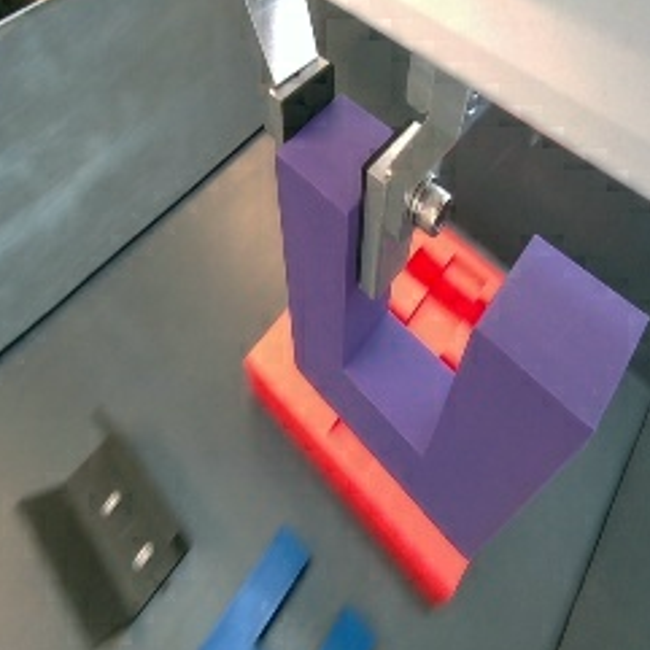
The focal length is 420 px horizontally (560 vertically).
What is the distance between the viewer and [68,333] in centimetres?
46.0

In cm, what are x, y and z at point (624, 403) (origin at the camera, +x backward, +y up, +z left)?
(-44.5, -6.2, -31.5)

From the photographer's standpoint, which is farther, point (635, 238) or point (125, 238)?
point (125, 238)

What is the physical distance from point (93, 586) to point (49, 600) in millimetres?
50

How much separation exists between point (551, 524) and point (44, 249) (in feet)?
1.867

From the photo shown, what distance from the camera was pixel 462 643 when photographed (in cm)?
35.5

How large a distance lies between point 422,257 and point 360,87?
0.684 feet

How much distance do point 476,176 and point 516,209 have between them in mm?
54

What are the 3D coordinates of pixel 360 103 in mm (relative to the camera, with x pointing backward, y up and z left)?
(-560, 222, -47)

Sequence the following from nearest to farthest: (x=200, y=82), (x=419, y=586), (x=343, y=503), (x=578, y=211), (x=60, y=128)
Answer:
(x=419, y=586)
(x=343, y=503)
(x=578, y=211)
(x=60, y=128)
(x=200, y=82)

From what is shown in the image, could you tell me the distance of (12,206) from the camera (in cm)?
44.6

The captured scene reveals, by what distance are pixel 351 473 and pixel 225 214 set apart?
12.13 inches

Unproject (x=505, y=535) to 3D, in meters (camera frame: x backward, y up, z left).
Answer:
(-0.390, -0.146, -0.167)

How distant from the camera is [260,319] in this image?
1.555ft

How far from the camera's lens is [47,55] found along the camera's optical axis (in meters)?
0.457

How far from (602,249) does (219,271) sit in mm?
417

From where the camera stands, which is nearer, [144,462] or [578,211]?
[144,462]

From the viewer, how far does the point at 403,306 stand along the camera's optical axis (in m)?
0.422

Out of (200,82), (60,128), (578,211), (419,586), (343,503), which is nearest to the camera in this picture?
(419,586)

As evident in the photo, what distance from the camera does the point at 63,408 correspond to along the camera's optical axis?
425mm

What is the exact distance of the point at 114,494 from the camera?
38.5 centimetres

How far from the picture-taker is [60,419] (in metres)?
0.420

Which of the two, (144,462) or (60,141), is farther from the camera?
(60,141)
